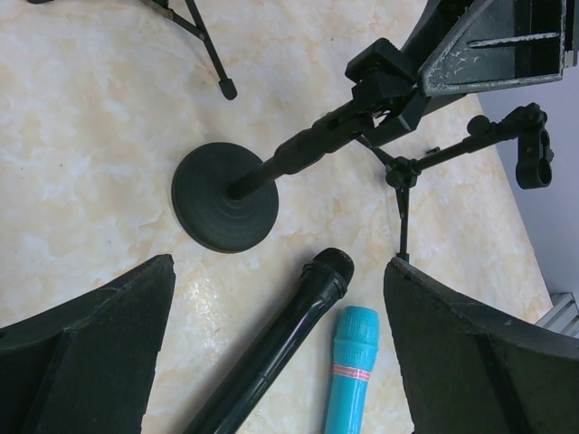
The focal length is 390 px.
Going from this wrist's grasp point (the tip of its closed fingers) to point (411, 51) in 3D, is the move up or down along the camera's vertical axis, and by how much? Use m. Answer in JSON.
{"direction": "up", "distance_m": 0.123}

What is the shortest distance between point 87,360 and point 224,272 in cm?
28.8

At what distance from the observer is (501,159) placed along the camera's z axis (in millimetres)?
734

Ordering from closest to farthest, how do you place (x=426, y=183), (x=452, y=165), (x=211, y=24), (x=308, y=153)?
(x=308, y=153)
(x=211, y=24)
(x=426, y=183)
(x=452, y=165)

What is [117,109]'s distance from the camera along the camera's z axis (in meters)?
0.345

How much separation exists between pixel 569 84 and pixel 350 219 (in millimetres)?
509

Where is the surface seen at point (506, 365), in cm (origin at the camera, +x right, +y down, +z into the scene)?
(3.9, 2.7, 7.0)

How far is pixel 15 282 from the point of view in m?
0.274

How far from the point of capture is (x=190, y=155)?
36.6cm

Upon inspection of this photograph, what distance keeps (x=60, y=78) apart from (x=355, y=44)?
0.398m

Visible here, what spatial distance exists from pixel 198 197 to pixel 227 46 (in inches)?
7.50

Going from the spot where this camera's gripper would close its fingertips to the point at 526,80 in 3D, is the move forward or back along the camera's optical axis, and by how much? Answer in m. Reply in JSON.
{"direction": "forward", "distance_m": 0.065}

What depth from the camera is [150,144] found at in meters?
0.355

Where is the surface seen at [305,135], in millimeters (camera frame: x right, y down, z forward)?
(10, -54, 261)

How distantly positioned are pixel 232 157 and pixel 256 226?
0.072 m

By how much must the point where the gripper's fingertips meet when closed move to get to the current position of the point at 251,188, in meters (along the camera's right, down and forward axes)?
(-0.027, -0.044, 0.191)

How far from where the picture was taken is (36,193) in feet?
0.964

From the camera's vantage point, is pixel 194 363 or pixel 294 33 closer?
pixel 194 363

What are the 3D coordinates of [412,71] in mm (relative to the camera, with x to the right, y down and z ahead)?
(65, -77, 208)

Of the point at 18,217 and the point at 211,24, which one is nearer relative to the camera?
the point at 18,217

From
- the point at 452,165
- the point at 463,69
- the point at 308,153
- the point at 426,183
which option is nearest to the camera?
the point at 463,69

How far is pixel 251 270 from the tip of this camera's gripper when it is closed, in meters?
0.240

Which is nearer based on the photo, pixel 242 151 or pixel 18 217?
pixel 18 217

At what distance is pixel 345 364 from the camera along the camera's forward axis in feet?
1.273

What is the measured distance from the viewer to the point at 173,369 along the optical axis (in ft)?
1.058

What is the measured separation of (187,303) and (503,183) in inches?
24.19

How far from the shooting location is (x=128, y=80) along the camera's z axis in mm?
356
